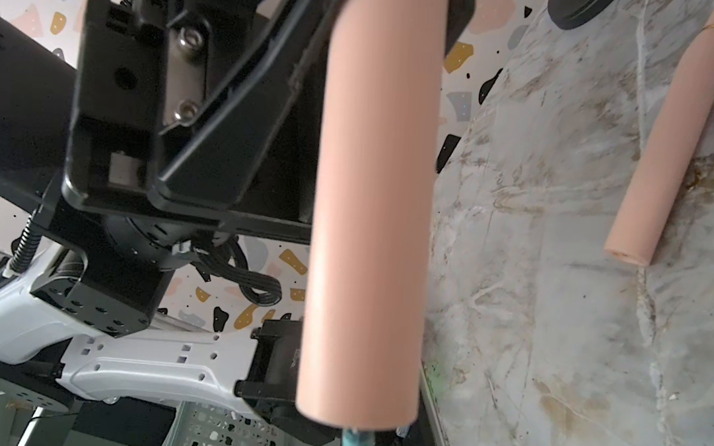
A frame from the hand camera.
viewer distance to point 203,181: 122 millimeters
viewer distance to point 380,88: 83 millimeters
viewer distance to point 516,39: 599 millimeters
viewer distance to point 265,101: 107 millimeters
viewer distance to point 129,254: 226 millimeters
viewer distance to point 90,183: 128 millimeters
depth of point 252,10: 134 millimeters
